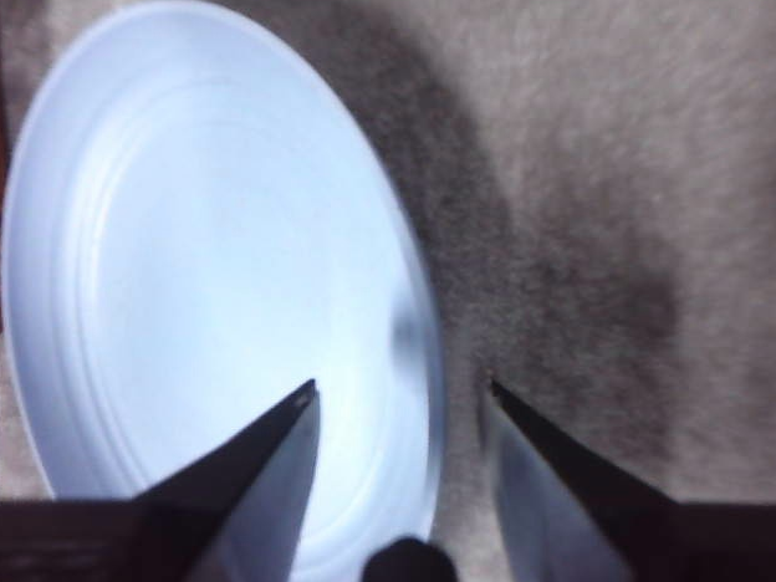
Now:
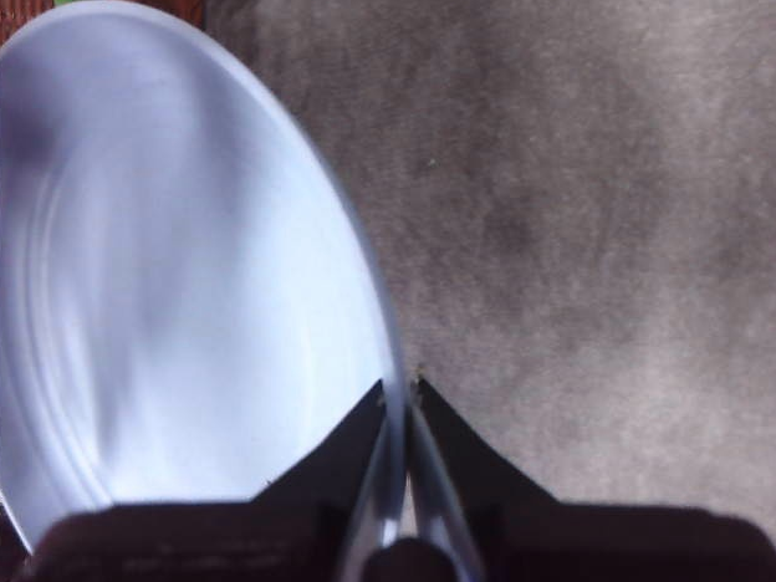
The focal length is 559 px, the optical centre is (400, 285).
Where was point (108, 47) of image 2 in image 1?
out of view
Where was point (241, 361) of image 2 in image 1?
out of view
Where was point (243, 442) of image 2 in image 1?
out of view
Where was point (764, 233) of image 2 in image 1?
[572, 336]
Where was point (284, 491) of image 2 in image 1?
on the gripper
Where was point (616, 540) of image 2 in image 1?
on the gripper
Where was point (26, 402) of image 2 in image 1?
out of view
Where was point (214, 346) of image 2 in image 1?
out of view
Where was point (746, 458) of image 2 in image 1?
out of view
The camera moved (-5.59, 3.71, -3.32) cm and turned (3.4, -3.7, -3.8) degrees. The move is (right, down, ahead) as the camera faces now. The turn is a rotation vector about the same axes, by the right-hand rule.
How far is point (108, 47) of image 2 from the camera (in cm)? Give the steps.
In image 1: out of view, so can't triangulate
Depth by eye ≈ 15.8 cm
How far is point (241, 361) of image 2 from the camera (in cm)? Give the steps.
In image 1: out of view, so can't triangulate
Depth by eye ≈ 17.9 cm
